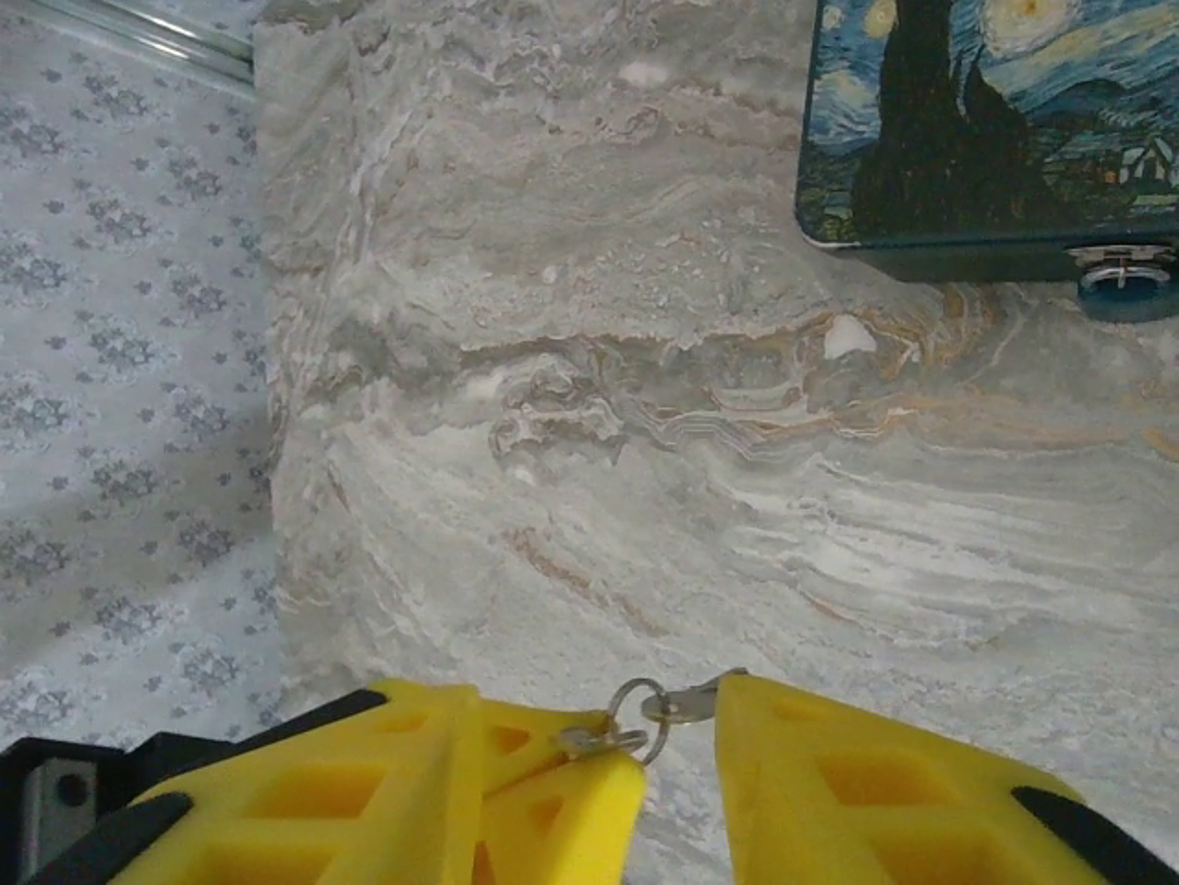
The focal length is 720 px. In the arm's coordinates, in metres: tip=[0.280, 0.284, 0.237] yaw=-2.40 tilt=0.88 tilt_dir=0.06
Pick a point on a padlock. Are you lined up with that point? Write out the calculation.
Padlock: pixel (1128, 288)
Spot straight below the gripper: (1023, 567)
Error right in the picture ≈ 0.039 m
Error up in the picture ≈ 0.087 m
Picture right, in the arm's axes = (cos(yaw), sin(yaw)) = (cos(-2.40), sin(-2.40)) = (-0.737, -0.675)
Picture up, in the arm's axes = (-sin(yaw), cos(yaw)) = (0.675, -0.737)
Move = error right × picture right + error up × picture up = 0.039 × (-0.737, -0.675) + 0.087 × (0.675, -0.737) = (0.030, -0.090) m
New position = tip + move = (0.280, 0.284) + (0.030, -0.090) = (0.310, 0.194) m
Distance to move = √(0.030² + (-0.090)²) = 0.095 m
Lined up (within 0.02 m)? 0.095 ≥ 0.02, so no
